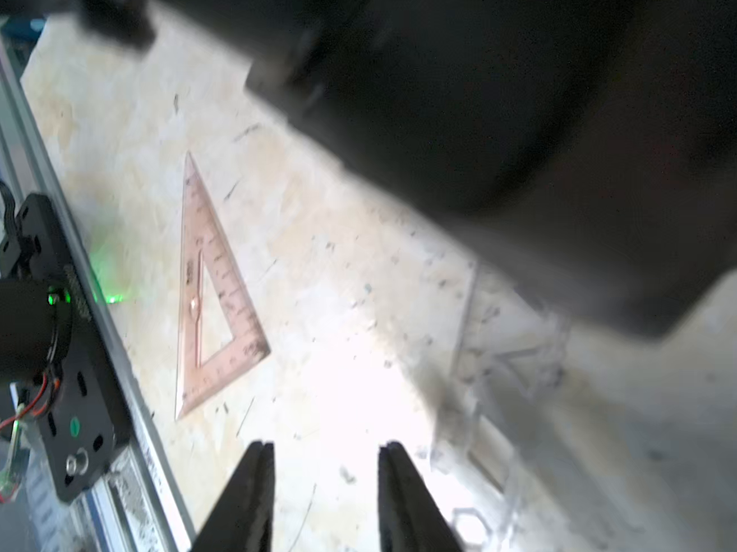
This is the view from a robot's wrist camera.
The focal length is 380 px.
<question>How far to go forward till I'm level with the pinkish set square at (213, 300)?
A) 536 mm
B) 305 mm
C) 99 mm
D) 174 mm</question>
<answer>C) 99 mm</answer>
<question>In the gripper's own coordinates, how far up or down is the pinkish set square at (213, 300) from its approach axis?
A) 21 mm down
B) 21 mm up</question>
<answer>A) 21 mm down</answer>
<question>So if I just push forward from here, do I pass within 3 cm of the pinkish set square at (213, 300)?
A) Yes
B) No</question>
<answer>B) No</answer>
